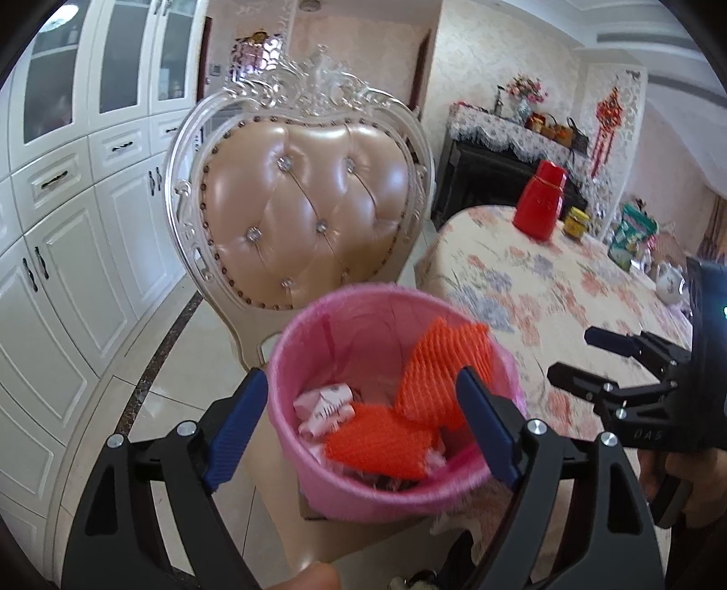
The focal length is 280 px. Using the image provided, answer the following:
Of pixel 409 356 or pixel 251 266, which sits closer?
pixel 409 356

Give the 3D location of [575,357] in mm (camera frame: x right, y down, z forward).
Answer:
(340, 93, 343)

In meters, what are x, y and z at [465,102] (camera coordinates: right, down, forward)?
(1.009, -1.923, 2.111)

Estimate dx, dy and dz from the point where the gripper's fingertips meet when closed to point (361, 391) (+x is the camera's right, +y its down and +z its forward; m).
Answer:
(0.000, 0.114, 0.301)

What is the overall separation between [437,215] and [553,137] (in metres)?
1.534

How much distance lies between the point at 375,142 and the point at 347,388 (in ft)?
1.490

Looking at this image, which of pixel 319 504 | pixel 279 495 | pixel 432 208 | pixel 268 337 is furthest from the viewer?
pixel 432 208

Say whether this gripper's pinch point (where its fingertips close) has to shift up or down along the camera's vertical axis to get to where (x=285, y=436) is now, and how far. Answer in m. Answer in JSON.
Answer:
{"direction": "down", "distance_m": 0.068}

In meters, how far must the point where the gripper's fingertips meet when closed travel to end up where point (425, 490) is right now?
0.131

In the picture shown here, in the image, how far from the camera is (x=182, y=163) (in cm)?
32.8

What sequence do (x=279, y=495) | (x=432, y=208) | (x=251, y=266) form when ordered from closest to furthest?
(x=279, y=495) < (x=251, y=266) < (x=432, y=208)

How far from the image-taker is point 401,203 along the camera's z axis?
1.932 feet

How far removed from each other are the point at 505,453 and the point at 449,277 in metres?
0.410

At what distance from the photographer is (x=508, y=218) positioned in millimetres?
795

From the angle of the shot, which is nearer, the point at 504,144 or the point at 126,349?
the point at 126,349

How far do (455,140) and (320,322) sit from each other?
246.8cm

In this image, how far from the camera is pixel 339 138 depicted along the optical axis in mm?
452

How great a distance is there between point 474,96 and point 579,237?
218.3 centimetres

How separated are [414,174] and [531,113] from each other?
2636 millimetres

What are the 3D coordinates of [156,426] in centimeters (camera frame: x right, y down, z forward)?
(-81.6, 50.9, 80.9)

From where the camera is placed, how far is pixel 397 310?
0.343m

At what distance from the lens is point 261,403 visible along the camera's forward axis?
110mm

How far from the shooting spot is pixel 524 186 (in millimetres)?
2133

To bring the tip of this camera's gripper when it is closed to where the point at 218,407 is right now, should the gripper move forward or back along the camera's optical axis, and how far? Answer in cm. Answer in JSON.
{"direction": "back", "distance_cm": 4.5}

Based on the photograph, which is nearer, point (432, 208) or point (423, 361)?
point (423, 361)

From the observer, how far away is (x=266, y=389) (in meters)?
0.116

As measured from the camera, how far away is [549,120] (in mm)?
1985
